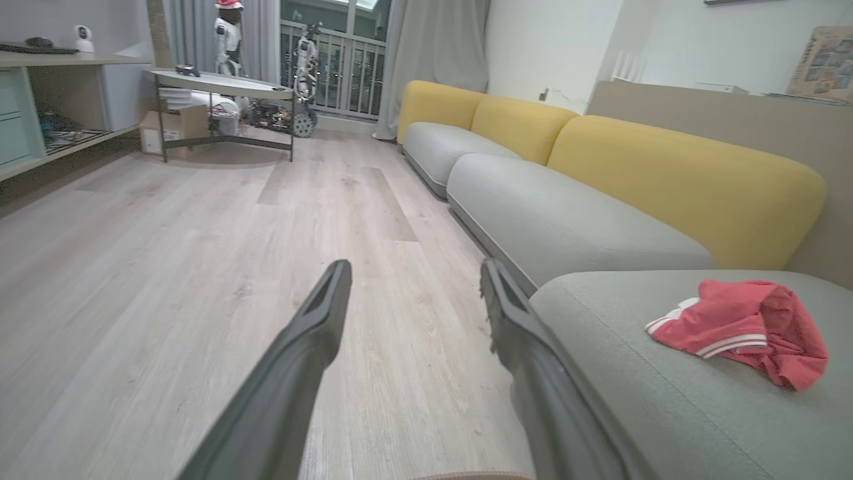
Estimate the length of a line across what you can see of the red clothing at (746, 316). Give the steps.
Real size ~ 12.5 cm
Edge pixels: (731, 359), (759, 281)
Size in the image = sqrt((759 - 731)**2 + (359 - 281)**2) = 83 px
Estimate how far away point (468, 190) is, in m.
1.640
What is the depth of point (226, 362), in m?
0.727
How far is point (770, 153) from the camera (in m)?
1.162
